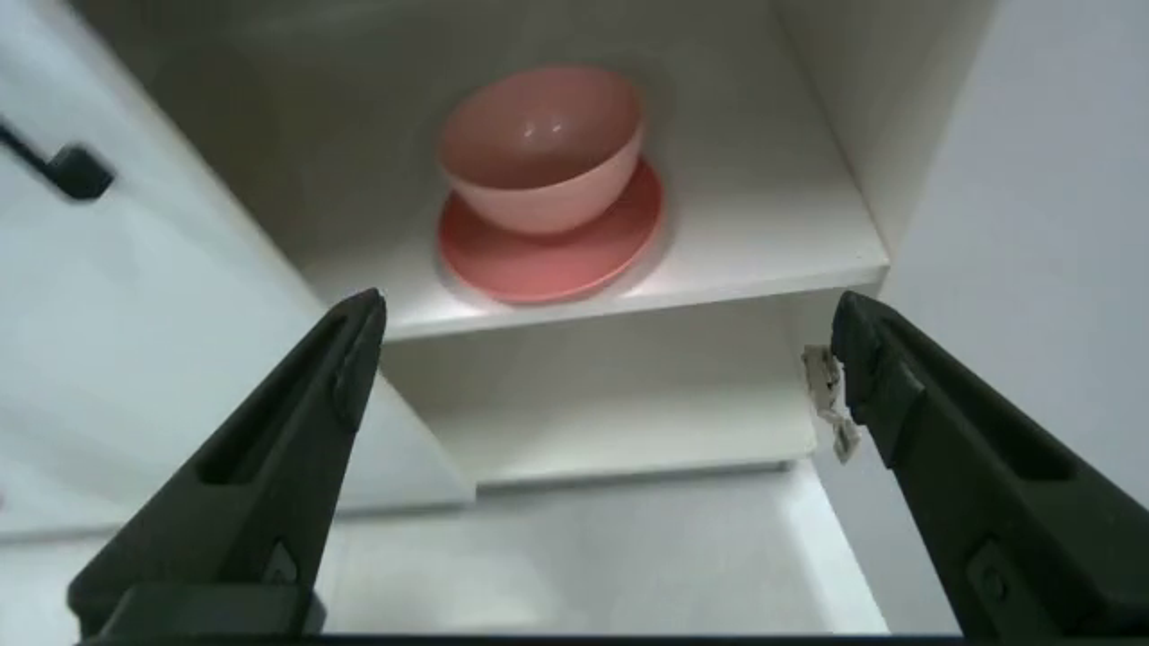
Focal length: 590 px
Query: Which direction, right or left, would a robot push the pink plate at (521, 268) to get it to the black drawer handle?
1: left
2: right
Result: 1
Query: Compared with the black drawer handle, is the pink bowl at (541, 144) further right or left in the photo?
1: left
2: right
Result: 2
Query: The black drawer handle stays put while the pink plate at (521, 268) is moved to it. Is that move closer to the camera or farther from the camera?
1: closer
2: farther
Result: 1
